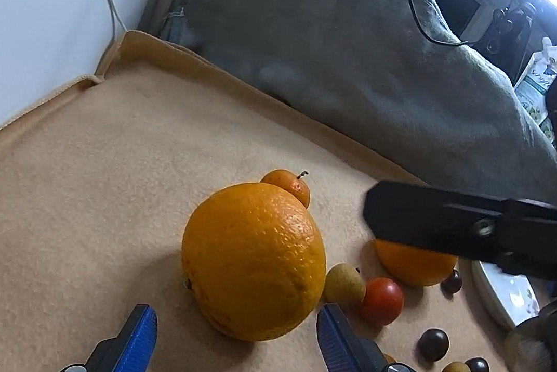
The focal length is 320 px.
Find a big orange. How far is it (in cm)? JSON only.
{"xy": [253, 261], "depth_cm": 11.7}
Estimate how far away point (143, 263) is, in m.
0.155
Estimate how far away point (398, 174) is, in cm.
33.5
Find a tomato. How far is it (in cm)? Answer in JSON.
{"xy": [382, 300], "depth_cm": 18.1}
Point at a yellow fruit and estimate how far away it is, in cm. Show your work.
Pixel: (344, 285)
Opposite edges: (342, 304), (346, 264)
Apparent span = √((346 - 342)² + (304 - 264)²) = 40 px
Actual span ≈ 2.4 cm
Depth = focal length · actual span / apparent span = 320 · 2.4 / 40 = 19.2 cm
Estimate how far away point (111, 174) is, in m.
0.184
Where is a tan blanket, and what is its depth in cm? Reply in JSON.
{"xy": [36, 246], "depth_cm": 13.3}
